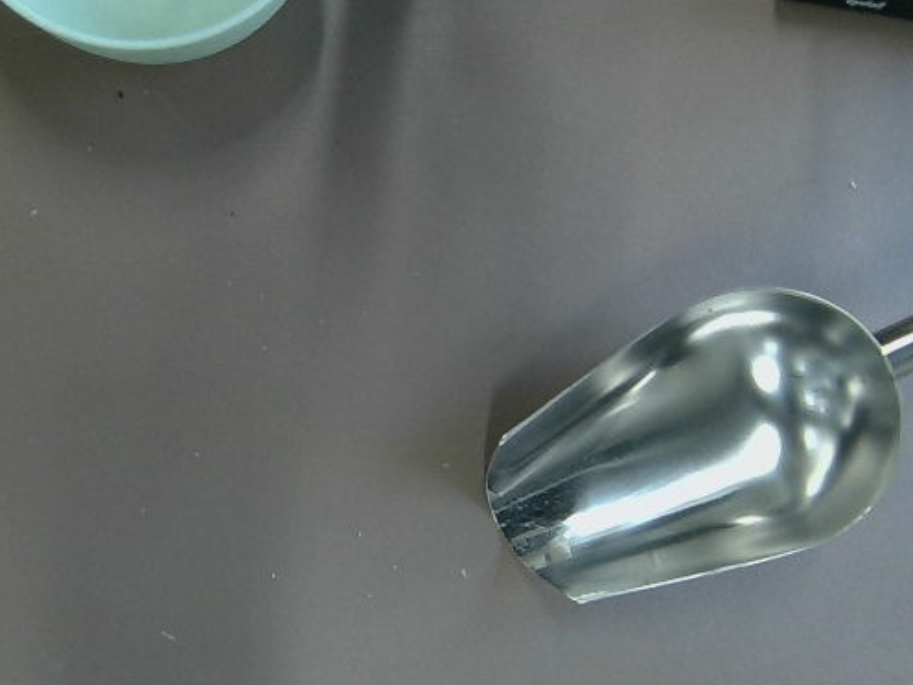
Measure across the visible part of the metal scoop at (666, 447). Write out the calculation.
Actual size: about 15.1 cm
Endpoints: (487, 492), (898, 389)
Apparent size = sqrt((898 - 487)^2 + (492 - 389)^2) = 424 px
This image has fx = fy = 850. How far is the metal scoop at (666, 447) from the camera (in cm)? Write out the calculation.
Distance from the camera = focal length * actual size / apparent size = 850 * 15.1 / 424 = 30.3 cm
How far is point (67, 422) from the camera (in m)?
0.334
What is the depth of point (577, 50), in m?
0.347
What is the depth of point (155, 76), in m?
0.341
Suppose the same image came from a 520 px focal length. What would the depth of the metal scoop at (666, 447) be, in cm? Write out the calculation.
Distance from the camera = focal length * actual size / apparent size = 520 * 15.1 / 424 = 18.5 cm
